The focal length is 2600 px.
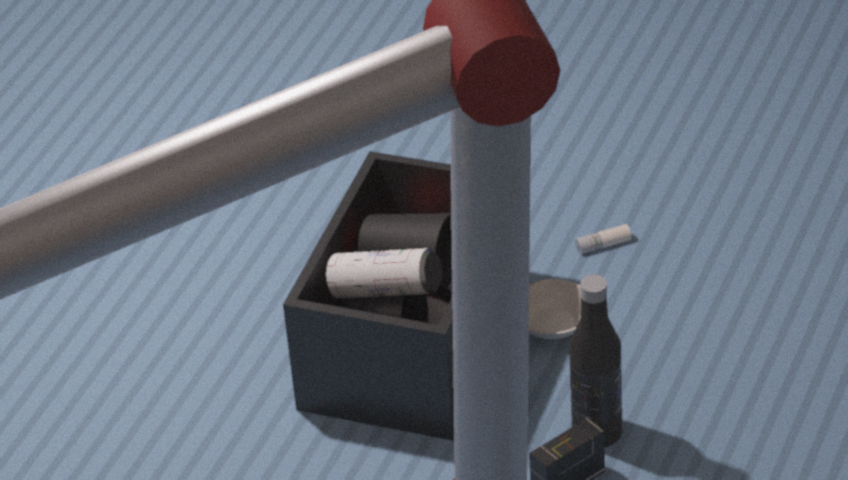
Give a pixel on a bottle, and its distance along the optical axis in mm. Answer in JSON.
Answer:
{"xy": [596, 363], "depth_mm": 2967}

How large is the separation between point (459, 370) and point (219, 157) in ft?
1.282

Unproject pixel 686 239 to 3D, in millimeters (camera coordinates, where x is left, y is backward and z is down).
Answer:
(-337, -3336, -1)

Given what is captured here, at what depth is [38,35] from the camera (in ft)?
12.390

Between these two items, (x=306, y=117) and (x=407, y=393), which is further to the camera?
(x=407, y=393)

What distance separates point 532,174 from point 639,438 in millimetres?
521

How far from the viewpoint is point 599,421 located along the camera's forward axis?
3025 mm

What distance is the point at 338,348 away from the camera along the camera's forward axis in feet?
9.981

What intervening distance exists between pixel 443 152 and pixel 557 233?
0.234 m

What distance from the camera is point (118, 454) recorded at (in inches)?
121.82

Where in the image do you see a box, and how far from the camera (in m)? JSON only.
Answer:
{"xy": [570, 455], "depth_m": 2.961}

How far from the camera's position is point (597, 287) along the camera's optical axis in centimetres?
292.3

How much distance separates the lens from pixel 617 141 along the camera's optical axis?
3.502 metres

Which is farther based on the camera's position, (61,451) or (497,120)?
(61,451)

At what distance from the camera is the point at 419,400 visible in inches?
120.19

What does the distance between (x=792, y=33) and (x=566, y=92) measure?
343mm

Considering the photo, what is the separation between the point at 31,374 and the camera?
3213 mm

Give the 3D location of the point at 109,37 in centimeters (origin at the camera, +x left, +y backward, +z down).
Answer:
(45.5, -376.2, -29.3)
